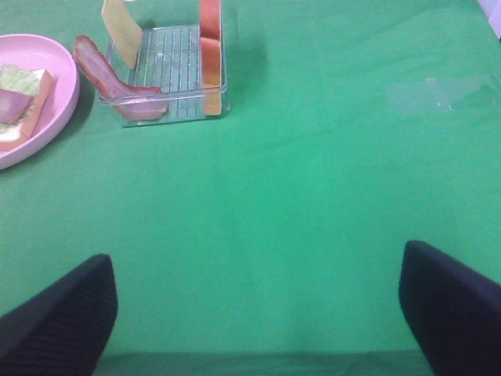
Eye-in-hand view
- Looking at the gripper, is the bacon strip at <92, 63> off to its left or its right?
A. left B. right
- A.
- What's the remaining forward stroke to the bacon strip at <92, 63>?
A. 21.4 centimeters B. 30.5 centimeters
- B.
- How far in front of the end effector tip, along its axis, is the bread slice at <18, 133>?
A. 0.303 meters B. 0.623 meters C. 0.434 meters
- A.
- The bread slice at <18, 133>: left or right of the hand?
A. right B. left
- B.
